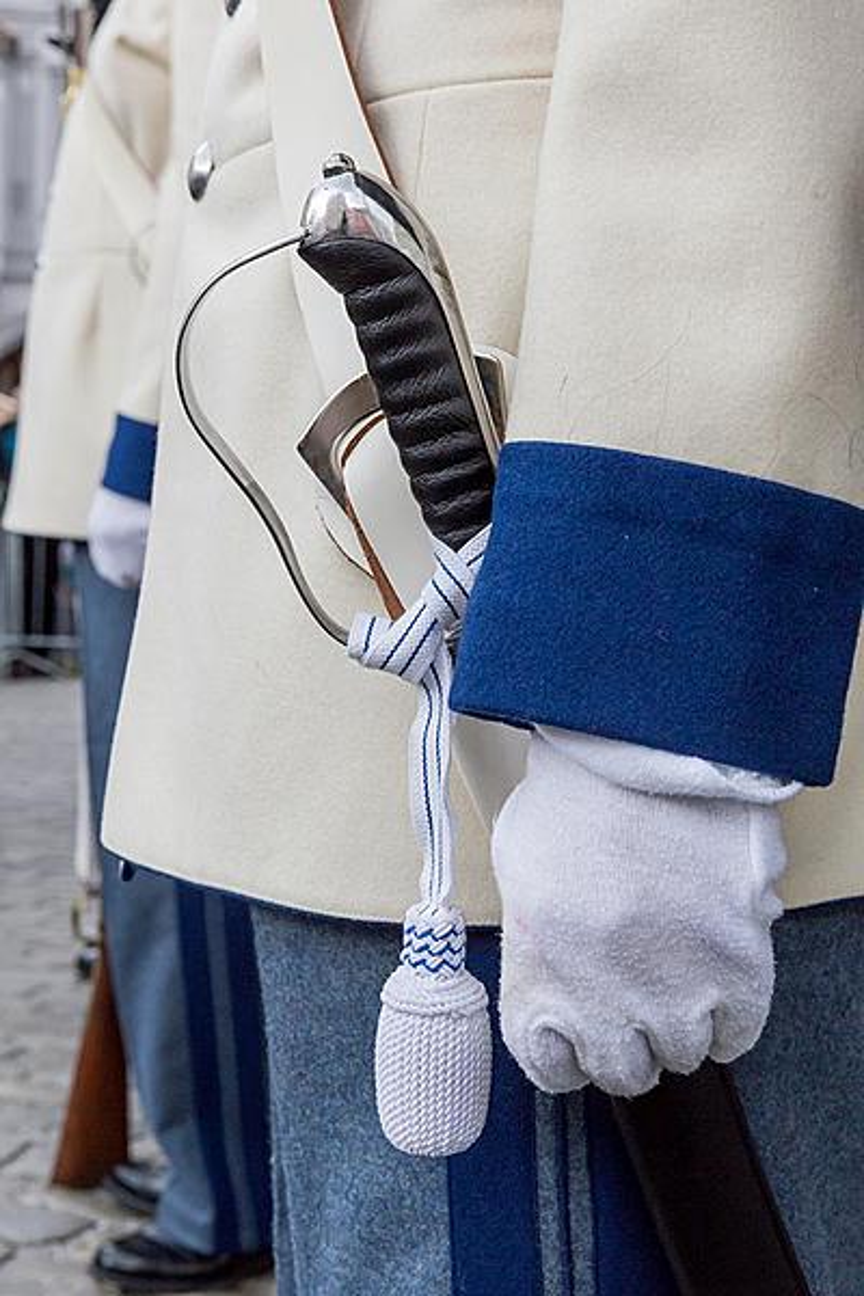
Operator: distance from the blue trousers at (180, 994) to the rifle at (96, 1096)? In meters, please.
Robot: Approximately 0.43 m
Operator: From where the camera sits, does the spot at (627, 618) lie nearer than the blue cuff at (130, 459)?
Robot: Yes
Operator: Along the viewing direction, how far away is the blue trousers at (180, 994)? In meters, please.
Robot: Approximately 4.19 m
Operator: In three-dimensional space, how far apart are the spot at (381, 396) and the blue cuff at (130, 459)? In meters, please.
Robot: Approximately 1.42 m
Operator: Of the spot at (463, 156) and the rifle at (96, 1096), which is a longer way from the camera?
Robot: The rifle at (96, 1096)
